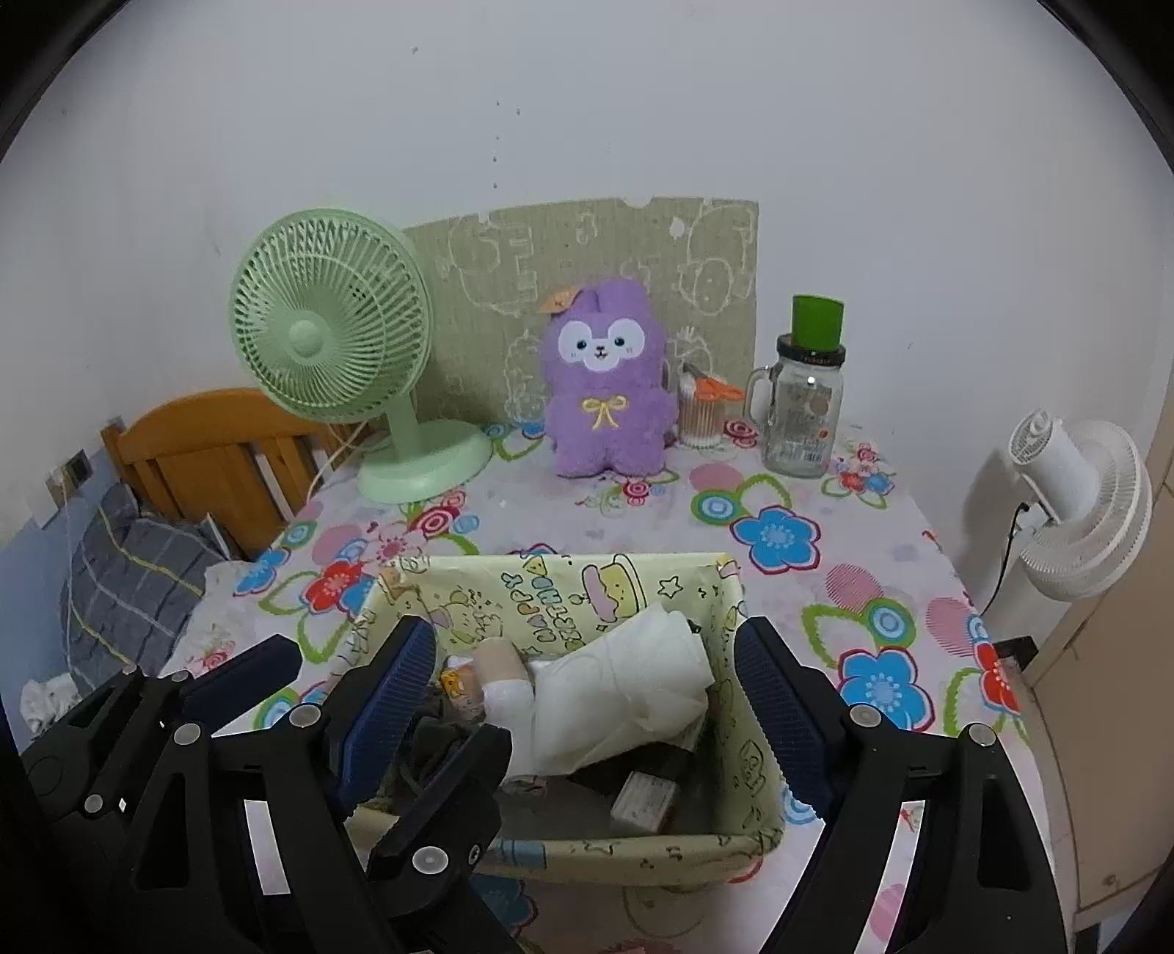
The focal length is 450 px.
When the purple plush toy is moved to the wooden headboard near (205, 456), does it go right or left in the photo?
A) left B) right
A
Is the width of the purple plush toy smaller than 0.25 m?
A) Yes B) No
A
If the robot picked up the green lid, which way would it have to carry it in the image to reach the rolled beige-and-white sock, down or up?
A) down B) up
A
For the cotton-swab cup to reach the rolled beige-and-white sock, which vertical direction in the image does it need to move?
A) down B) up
A
